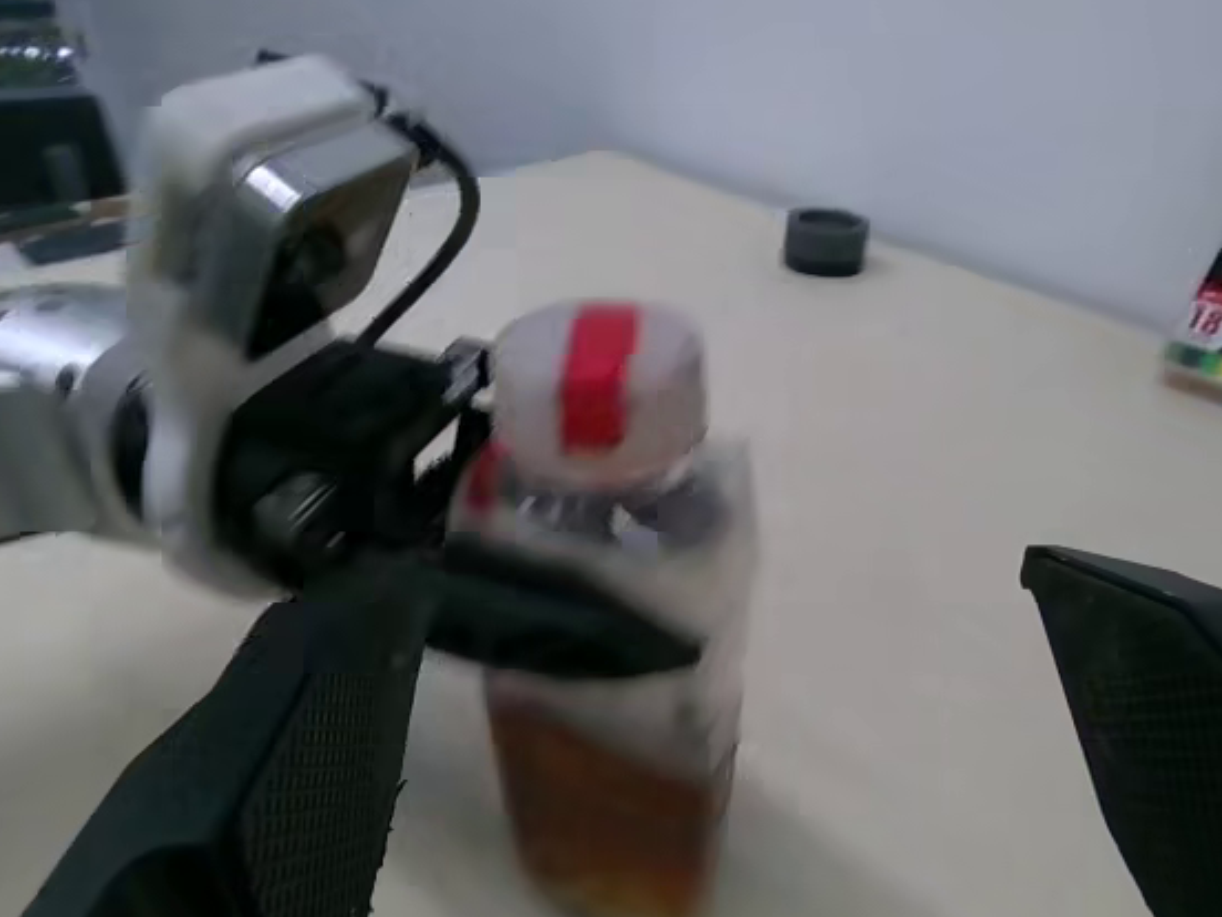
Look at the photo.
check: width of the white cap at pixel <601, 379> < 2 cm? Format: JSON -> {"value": false}
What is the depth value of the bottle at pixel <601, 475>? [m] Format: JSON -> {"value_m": 0.162}
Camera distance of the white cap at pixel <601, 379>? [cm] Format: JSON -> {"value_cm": 15.3}
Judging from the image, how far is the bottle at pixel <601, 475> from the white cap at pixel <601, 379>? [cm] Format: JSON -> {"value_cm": 1.9}
